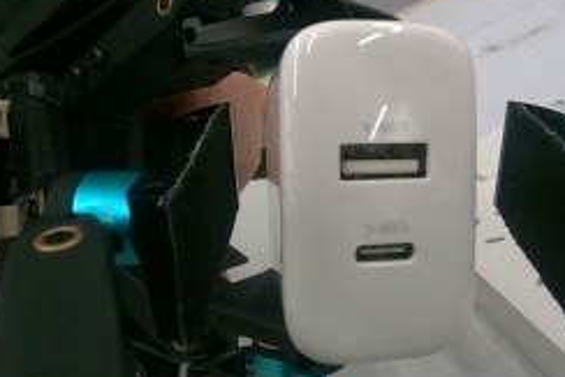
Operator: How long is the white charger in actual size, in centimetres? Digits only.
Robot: 4.2
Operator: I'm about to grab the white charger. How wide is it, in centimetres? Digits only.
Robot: 2.5
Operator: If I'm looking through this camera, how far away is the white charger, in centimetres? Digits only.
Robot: 6.0
